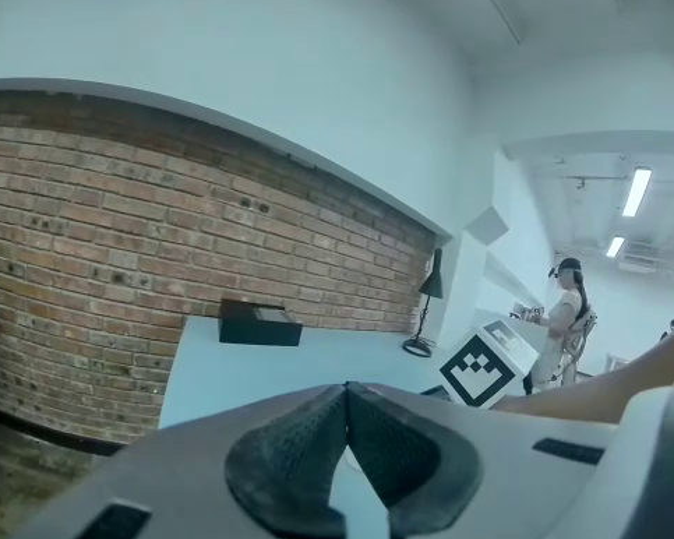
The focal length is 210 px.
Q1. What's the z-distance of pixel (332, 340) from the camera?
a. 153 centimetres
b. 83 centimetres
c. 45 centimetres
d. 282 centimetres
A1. b

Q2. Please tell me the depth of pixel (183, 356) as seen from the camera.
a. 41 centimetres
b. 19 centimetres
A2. a

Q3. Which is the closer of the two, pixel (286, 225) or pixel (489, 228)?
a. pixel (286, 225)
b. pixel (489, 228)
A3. a

